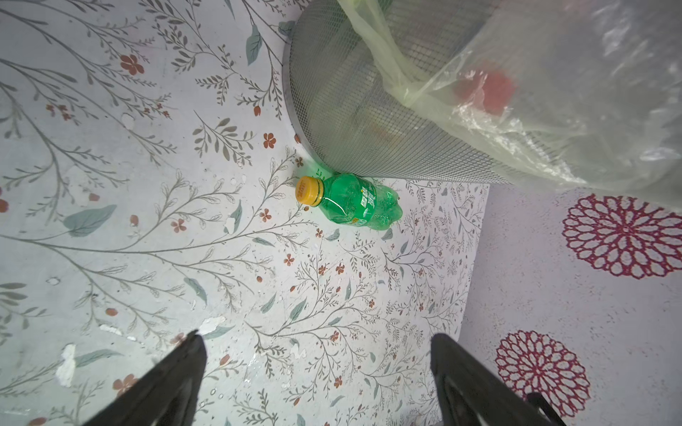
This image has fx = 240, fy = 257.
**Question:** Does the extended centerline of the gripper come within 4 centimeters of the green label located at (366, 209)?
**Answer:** No

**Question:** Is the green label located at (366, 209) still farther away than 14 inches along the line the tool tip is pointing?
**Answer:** No

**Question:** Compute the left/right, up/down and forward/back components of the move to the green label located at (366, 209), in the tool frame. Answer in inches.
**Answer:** It's 2.0 inches to the right, 1.6 inches down and 7.8 inches forward in the gripper's frame.

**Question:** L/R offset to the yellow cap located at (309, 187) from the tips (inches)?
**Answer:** I'd say 0.7 inches to the left.

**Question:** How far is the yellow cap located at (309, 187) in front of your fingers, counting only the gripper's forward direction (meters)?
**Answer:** About 0.179 meters along the axis.

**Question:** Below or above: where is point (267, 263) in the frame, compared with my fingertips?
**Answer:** In the frame, point (267, 263) is above the fingertips.

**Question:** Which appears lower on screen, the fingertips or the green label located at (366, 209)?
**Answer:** The fingertips are lower in the image.

